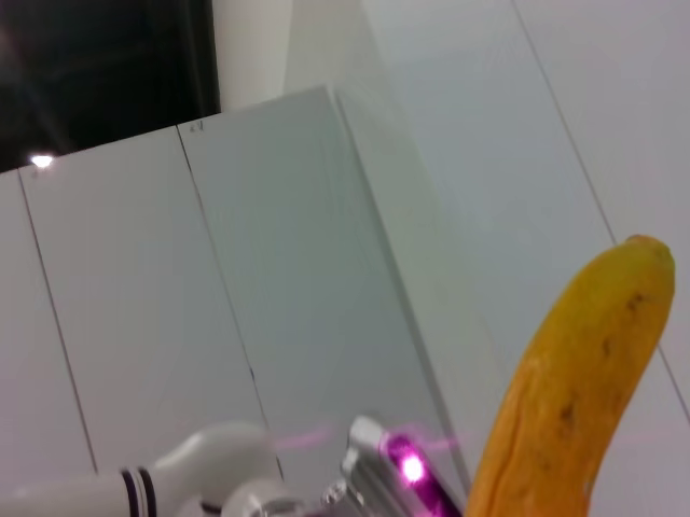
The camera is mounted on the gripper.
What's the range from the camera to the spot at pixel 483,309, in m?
It's 0.99 meters away.
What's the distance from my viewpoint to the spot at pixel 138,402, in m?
The depth is 1.42 meters.
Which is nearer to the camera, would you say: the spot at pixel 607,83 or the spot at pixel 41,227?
I'd say the spot at pixel 607,83.
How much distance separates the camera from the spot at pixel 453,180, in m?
Around 0.96 meters.
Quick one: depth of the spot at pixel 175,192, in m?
Maybe 1.50 meters.
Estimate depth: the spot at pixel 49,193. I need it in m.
Close to 1.50 meters.
